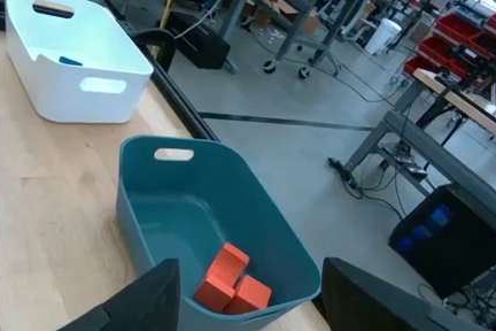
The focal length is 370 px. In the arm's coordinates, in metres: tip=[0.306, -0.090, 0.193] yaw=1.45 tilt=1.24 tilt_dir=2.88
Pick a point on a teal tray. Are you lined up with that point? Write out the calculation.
Teal tray: pixel (152, 218)
Where the gripper would land if lowered vertically: below the image
Error right in the image ≈ 0.000 m
Error up in the image ≈ 0.226 m
Image right, in the arm's axes = (cos(yaw), sin(yaw)) = (cos(1.45), sin(1.45)) = (0.121, 0.993)
Image up, in the arm's axes = (-sin(yaw), cos(yaw)) = (-0.993, 0.121)
Move = error right × image right + error up × image up = 0.000 × (0.121, 0.993) + 0.226 × (-0.993, 0.121) = (-0.224, 0.027) m
New position = tip + move = (0.306, -0.090) + (-0.224, 0.027) = (0.082, -0.063) m
Length of the move = √((-0.224)² + 0.027²) = 0.226 m
Lined up (within 0.02 m)? 0.226 ≥ 0.02, so no
